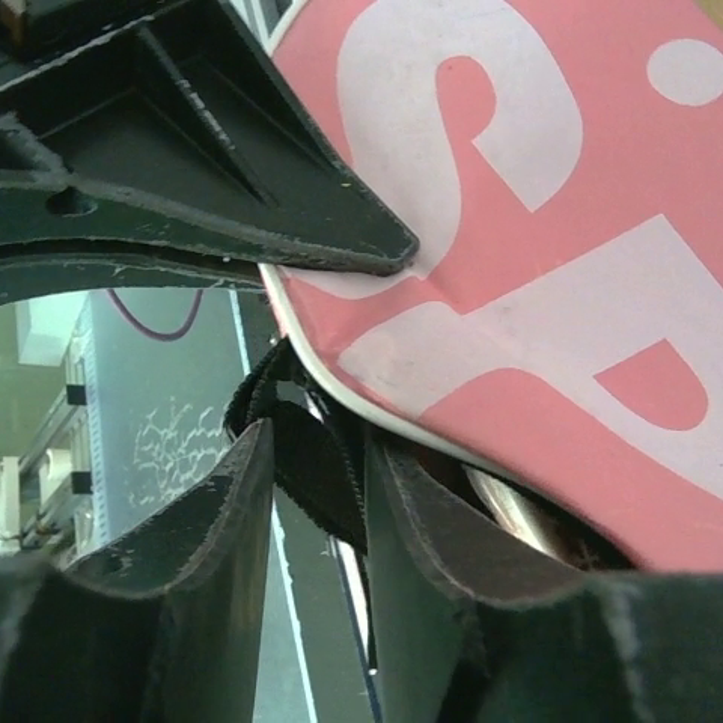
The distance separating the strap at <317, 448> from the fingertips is 0.2 in.
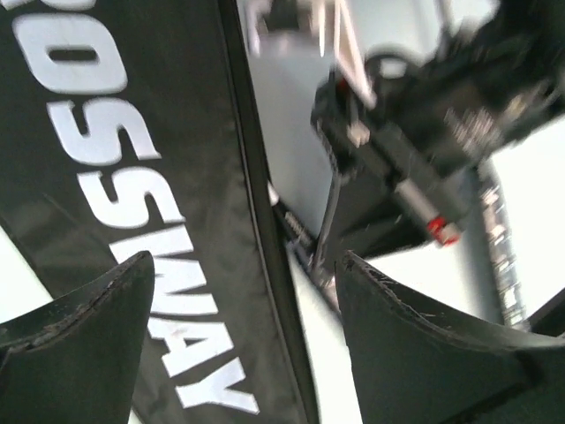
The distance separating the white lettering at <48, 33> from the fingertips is 7.2 in.
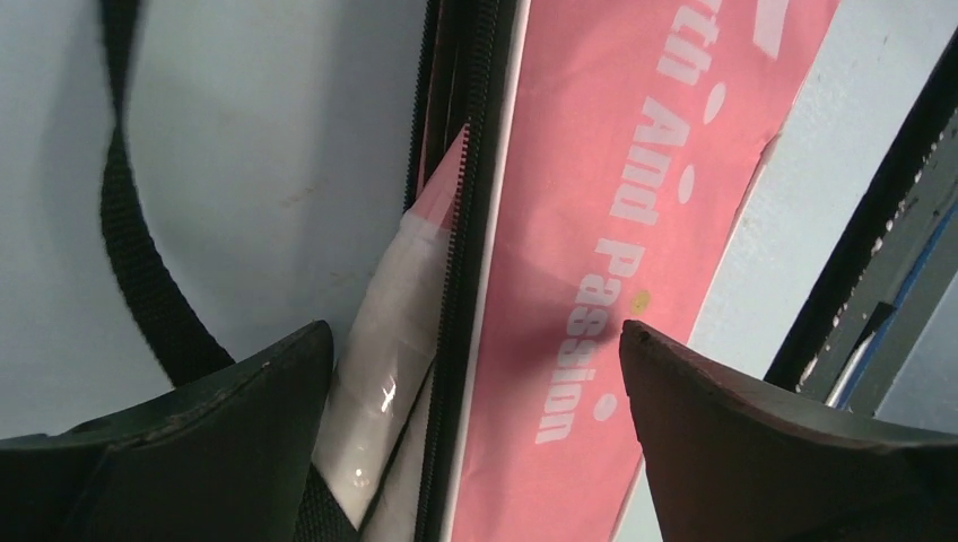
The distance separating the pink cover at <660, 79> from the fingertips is 3.5 in.
